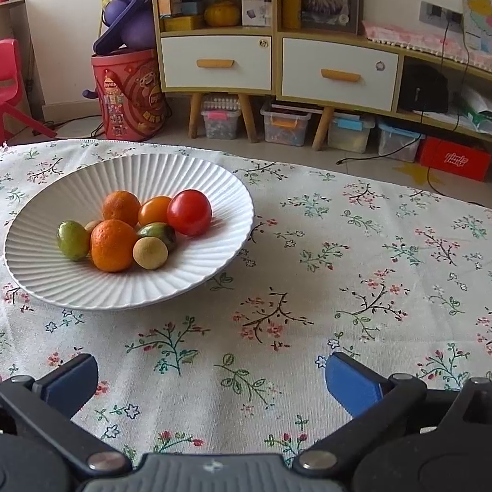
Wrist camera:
### To give the red tomato at 188,214 more sideways clearance from the green fruit at 73,238, which way should the red tomato at 188,214 be slid in the image, left or right?
1) left
2) right
2) right

### When the wrist drifts right in the image from above the red tomato at 188,214, is it going toward or away from the green fruit at 73,238?
1) away from
2) toward
1) away from

### If this picture were projected onto a translucent screen, which side would the white ridged plate at 36,264 be on for someone watching from behind it: right or left?
1) right
2) left
1) right

